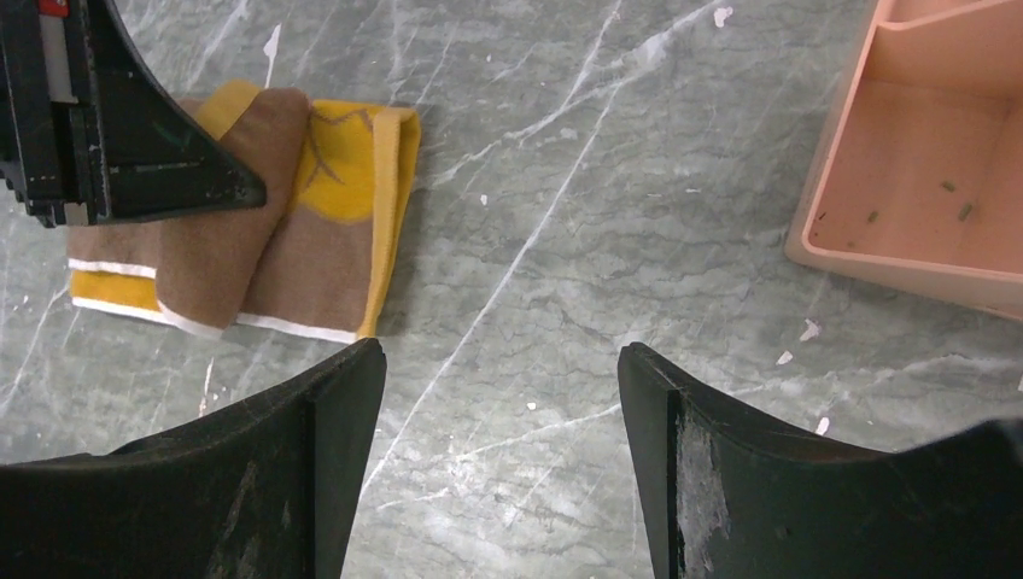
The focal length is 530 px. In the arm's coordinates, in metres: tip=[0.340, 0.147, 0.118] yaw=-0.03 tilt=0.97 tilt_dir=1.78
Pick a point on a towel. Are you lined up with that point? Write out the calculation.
Towel: at (282, 265)
Spot straight below the gripper: (584, 339)
Error right in the picture ≈ -0.172 m
Error up in the picture ≈ 0.040 m
Picture right, in the arm's axes = (cos(yaw), sin(yaw)) = (cos(-0.03), sin(-0.03)) = (1.000, -0.030)
Picture up, in the arm's axes = (-sin(yaw), cos(yaw)) = (0.030, 1.000)
Move = error right × picture right + error up × picture up = -0.172 × (1.000, -0.030) + 0.040 × (0.030, 1.000) = (-0.171, 0.045) m
New position = tip + move = (0.340, 0.147) + (-0.171, 0.045) = (0.169, 0.192) m
Length of the move = √((-0.171)² + 0.045²) = 0.177 m
Lined up (within 0.02 m)? 0.177 ≥ 0.02, so no
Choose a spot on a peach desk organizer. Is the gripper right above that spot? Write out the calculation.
Peach desk organizer: at (907, 223)
Spot straight below the gripper: (584, 339)
Error right in the picture ≈ 0.135 m
Error up in the picture ≈ 0.049 m
Picture right, in the arm's axes = (cos(yaw), sin(yaw)) = (cos(-0.03), sin(-0.03)) = (1.000, -0.030)
Picture up, in the arm's axes = (-sin(yaw), cos(yaw)) = (0.030, 1.000)
Move = error right × picture right + error up × picture up = 0.135 × (1.000, -0.030) + 0.049 × (0.030, 1.000) = (0.136, 0.045) m
New position = tip + move = (0.340, 0.147) + (0.136, 0.045) = (0.476, 0.192) m
Length of the move = √(0.136² + 0.045²) = 0.143 m
Lined up (within 0.02 m)? 0.143 ≥ 0.02, so no
